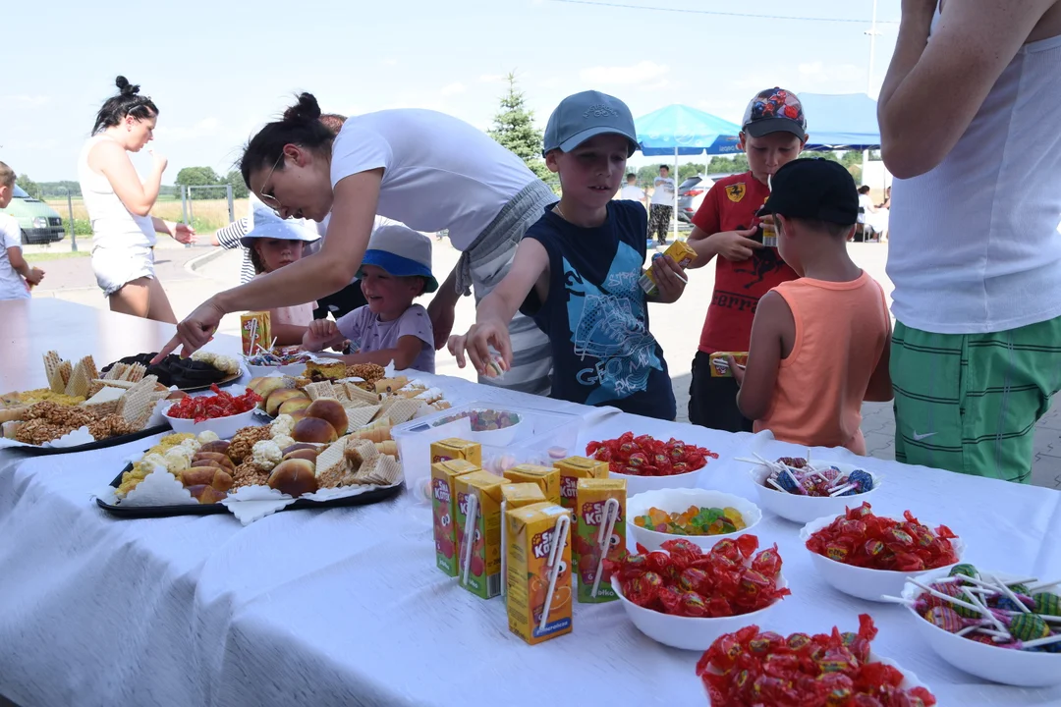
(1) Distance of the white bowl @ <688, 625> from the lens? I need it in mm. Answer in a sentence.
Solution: Measured from the camera, the white bowl @ <688, 625> is 895 millimetres away.
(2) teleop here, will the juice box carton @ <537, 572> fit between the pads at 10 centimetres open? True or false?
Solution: True.
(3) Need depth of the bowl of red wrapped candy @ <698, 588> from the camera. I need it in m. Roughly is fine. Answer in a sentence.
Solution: The bowl of red wrapped candy @ <698, 588> is at a depth of 0.92 metres.
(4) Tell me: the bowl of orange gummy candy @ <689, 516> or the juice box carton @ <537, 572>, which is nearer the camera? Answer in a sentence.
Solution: Between the bowl of orange gummy candy @ <689, 516> and the juice box carton @ <537, 572>, the one that comes first in depth is the juice box carton.
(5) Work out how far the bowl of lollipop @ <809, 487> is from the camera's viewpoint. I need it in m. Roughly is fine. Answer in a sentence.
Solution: From where the picture was taken, the bowl of lollipop @ <809, 487> is about 1.17 metres away.
